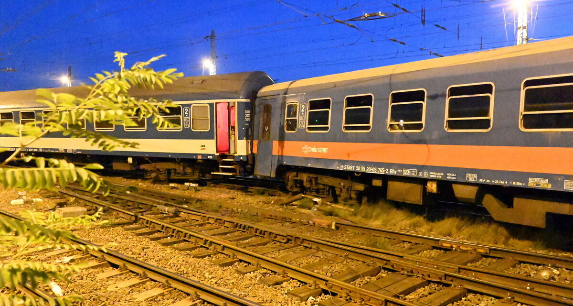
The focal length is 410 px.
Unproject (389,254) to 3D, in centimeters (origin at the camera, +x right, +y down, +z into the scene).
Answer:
(166, 163, 655)

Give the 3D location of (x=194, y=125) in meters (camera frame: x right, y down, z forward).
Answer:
(-2.98, -0.87, 13.08)

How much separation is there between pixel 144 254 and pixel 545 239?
7050 mm

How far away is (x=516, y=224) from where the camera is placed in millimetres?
8117

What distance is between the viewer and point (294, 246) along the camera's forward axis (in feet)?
23.8

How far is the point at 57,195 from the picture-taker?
1181 centimetres

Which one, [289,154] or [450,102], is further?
[289,154]

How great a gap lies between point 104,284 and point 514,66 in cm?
712

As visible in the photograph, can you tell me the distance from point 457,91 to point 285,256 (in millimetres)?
4327

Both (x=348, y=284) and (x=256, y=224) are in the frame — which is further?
(x=256, y=224)

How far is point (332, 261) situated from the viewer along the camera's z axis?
6.43 m

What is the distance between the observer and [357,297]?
4.96 metres

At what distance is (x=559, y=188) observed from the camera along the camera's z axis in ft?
20.1

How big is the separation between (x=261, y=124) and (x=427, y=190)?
5.37 m

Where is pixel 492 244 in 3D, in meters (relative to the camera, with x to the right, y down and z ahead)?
(3.73, 1.66, 7.36)

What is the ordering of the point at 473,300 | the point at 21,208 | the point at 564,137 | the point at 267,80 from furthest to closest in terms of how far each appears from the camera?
the point at 267,80, the point at 21,208, the point at 564,137, the point at 473,300

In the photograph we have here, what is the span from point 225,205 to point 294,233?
326 centimetres

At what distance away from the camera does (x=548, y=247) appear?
279 inches

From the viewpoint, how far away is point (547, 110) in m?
6.36

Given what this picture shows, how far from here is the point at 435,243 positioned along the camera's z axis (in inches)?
280

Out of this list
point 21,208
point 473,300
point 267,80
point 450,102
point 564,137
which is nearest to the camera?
point 473,300

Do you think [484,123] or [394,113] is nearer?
[484,123]

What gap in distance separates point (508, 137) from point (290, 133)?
5.39 m
